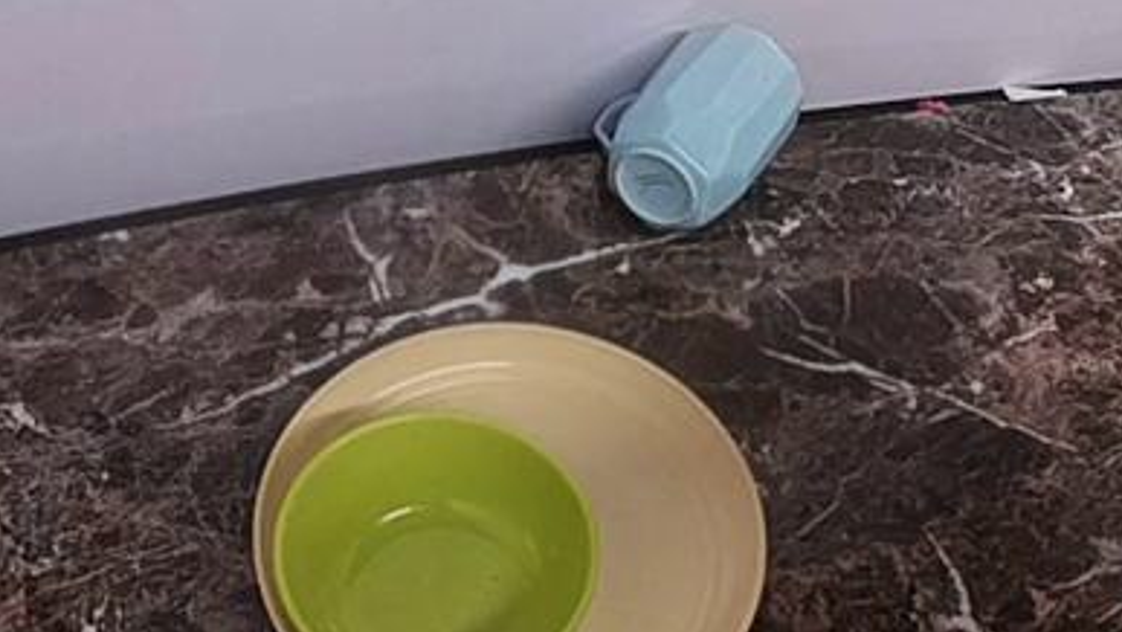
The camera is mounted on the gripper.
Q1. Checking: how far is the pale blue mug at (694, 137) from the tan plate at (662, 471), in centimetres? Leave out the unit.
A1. 17.2

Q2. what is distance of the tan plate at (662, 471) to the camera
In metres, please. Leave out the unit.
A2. 0.416

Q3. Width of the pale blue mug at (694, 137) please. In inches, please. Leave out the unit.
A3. 3.0

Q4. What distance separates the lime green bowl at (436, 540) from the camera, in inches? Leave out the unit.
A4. 14.4

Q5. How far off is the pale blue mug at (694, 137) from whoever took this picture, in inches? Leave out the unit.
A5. 19.6

